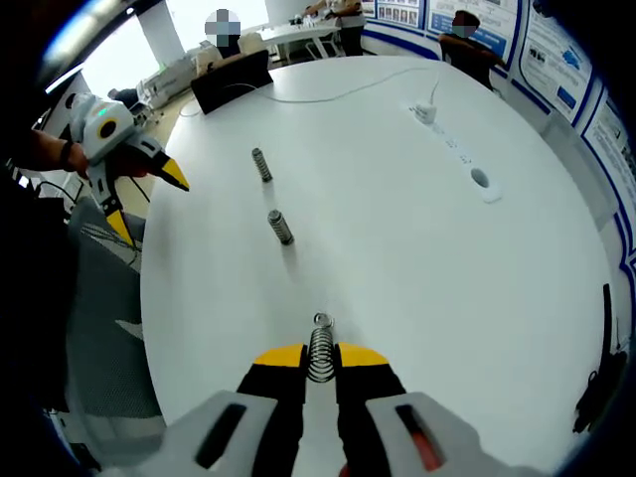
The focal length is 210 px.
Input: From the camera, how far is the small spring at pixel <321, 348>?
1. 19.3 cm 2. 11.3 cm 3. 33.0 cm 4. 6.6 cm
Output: 2.
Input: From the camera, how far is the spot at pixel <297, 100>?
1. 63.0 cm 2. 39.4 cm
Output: 2.
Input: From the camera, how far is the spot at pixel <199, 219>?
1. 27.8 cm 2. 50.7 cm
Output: 1.
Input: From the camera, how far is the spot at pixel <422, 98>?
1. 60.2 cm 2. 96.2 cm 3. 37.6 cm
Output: 3.
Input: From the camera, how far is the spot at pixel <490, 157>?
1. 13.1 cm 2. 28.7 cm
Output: 2.
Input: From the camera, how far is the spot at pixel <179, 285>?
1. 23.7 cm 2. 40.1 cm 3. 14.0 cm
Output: 1.
